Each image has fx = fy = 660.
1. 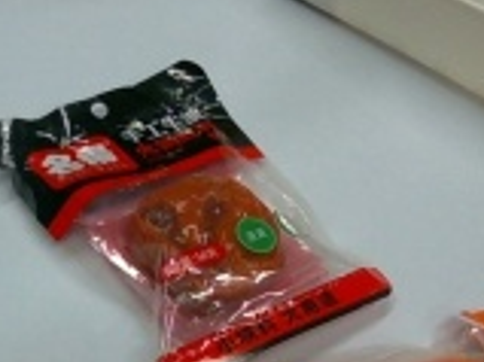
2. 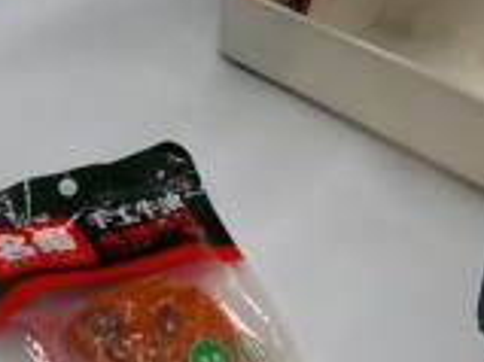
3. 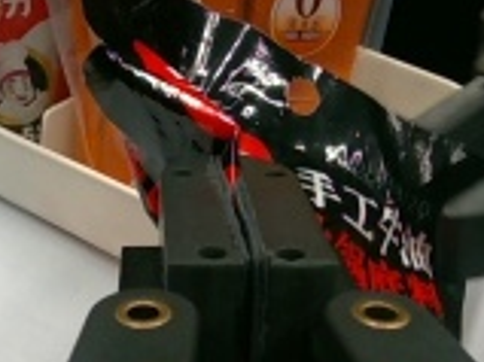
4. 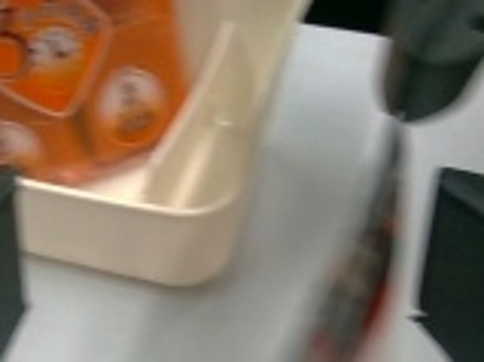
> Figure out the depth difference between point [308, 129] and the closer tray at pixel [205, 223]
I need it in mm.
138 millimetres
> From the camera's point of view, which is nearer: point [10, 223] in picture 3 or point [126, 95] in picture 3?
point [126, 95] in picture 3
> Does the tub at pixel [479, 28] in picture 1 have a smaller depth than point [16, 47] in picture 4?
no
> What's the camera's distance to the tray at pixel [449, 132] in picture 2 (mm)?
337 millimetres
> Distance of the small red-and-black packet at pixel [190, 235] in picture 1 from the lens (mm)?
257 millimetres
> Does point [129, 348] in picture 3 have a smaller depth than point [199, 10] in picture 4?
yes
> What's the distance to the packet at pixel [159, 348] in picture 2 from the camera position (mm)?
223 millimetres
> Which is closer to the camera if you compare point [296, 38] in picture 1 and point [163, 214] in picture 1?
point [163, 214] in picture 1
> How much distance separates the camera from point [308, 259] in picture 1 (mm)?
273 millimetres
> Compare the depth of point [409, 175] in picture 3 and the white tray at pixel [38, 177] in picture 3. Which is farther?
the white tray at pixel [38, 177] in picture 3
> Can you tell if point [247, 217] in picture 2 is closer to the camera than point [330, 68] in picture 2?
yes
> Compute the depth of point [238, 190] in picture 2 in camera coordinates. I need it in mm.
322 millimetres
